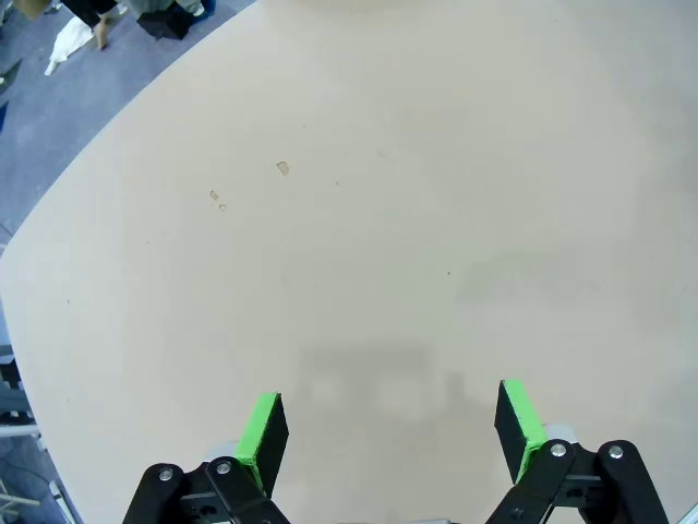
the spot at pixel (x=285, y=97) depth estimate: 0.29 m
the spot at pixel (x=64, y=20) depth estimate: 1.84 m
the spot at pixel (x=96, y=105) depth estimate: 1.53 m
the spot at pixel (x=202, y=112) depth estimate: 0.31 m
